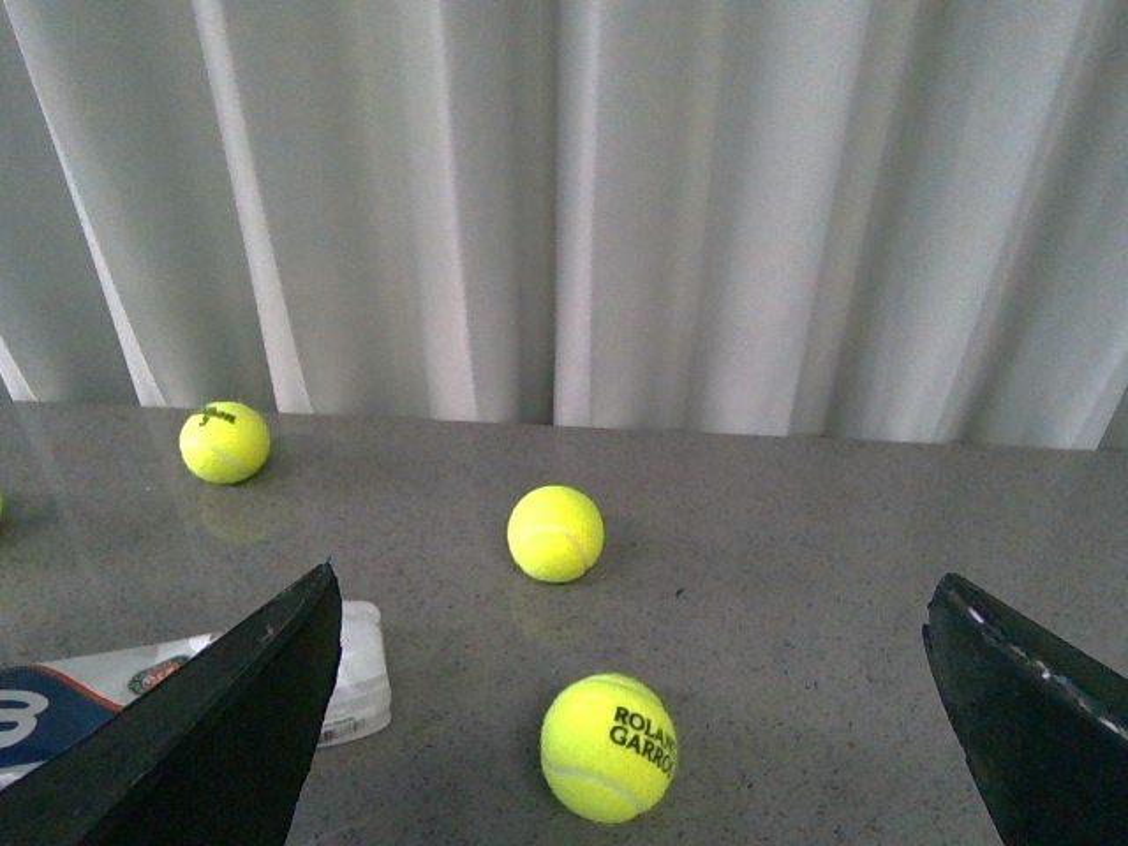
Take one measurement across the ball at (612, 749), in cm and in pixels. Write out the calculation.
Real span ≈ 6.7 cm
Edge pixels: (540, 749), (677, 749)
Span in pixels = 677 − 540 = 137 px
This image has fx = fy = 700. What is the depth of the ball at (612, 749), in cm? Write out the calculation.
Depth = focal length × real span ÷ span in pixels = 700 × 6.7 ÷ 137 = 34.2 cm
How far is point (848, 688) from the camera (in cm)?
42.6
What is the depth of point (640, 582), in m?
0.503
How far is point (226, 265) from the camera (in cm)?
66.3
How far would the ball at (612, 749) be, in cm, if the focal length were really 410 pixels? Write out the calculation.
Depth = focal length × real span ÷ span in pixels = 410 × 6.7 ÷ 137 = 20.1 cm
